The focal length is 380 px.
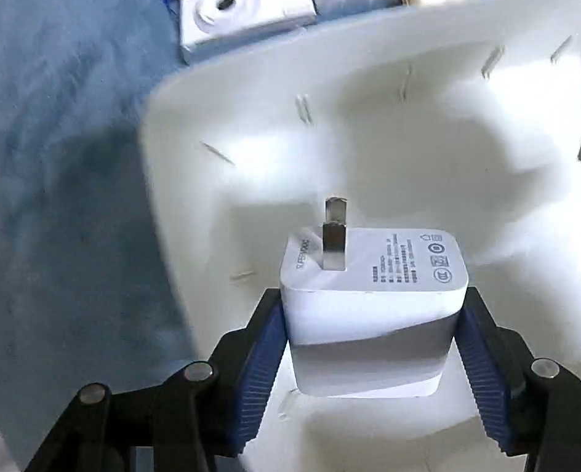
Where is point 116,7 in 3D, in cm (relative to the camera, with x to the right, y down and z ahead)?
(-15.2, -17.5, 24.2)

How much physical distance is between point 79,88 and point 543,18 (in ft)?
1.024

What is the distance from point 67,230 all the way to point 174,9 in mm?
174

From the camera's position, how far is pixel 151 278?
22.5 centimetres

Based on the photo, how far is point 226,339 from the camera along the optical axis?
9.4cm

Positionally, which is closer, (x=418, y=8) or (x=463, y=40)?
(x=418, y=8)

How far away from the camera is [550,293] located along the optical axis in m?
0.192

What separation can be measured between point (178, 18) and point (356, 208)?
0.612ft

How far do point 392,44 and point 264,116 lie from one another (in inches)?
2.97

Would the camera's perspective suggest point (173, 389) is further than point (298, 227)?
No

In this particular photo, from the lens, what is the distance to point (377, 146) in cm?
21.0

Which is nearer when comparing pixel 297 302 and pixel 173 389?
pixel 173 389

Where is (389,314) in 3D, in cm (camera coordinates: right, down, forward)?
(2.6, 2.1, 9.8)

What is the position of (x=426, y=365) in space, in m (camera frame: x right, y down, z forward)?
(0.041, 0.042, 0.109)

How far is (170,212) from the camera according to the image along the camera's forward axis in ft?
0.469

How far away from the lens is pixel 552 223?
0.634ft

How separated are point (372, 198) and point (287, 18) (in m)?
0.123

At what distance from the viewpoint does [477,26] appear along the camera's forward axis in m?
0.146

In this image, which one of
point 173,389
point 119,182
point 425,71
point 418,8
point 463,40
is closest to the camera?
point 173,389

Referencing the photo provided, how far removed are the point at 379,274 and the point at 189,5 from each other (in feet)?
0.722

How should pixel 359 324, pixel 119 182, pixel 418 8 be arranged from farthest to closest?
pixel 119 182
pixel 418 8
pixel 359 324

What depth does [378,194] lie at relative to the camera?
209 mm

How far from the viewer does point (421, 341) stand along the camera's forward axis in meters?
0.102
